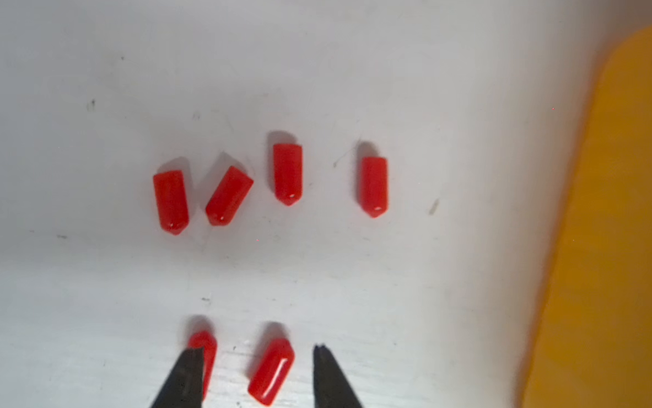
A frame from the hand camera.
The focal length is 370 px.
Which is at a greater distance from the camera, the surface at <131, 53> or the surface at <423, 231>?
=> The surface at <423, 231>.
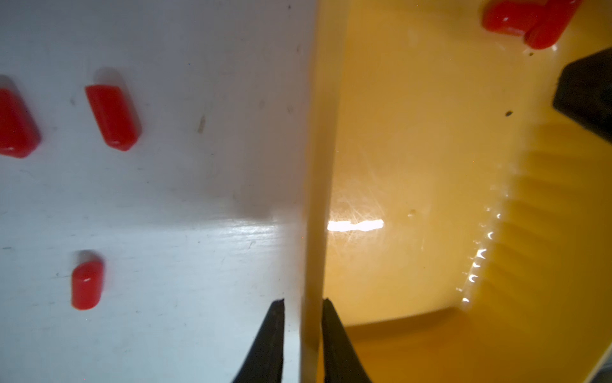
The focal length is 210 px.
Which is at a greater distance from the camera, the surface at <524, 153> or the surface at <356, 370>?
=> The surface at <524, 153>.
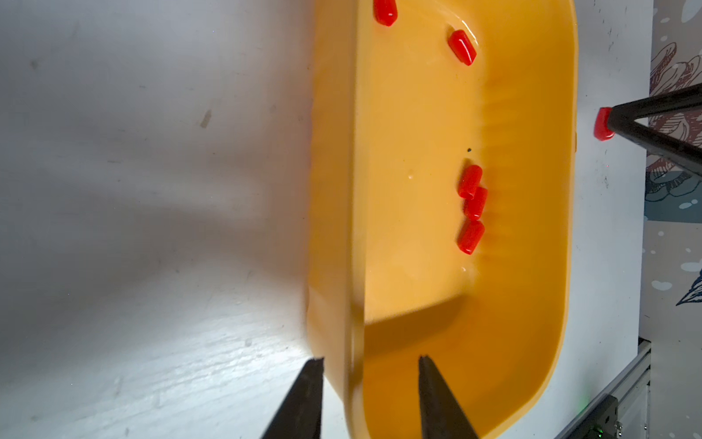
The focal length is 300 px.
Which is at a greater distance from the camera, the surface at <317, 348> or the surface at <567, 386>?
=> The surface at <567, 386>.
